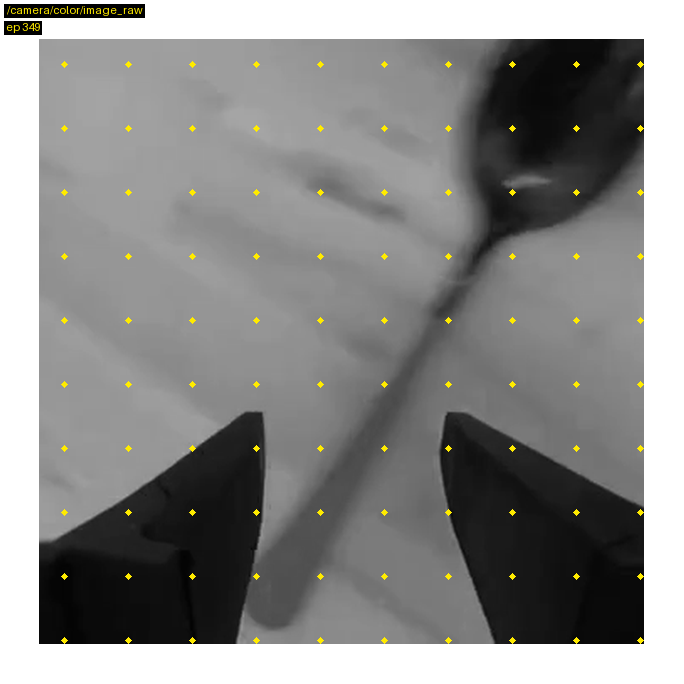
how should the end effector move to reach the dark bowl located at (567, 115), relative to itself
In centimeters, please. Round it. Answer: 5 right / 6 up / 5 forward
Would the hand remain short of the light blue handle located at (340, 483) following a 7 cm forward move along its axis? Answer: No.
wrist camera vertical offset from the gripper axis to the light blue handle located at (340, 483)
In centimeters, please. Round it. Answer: 4 down
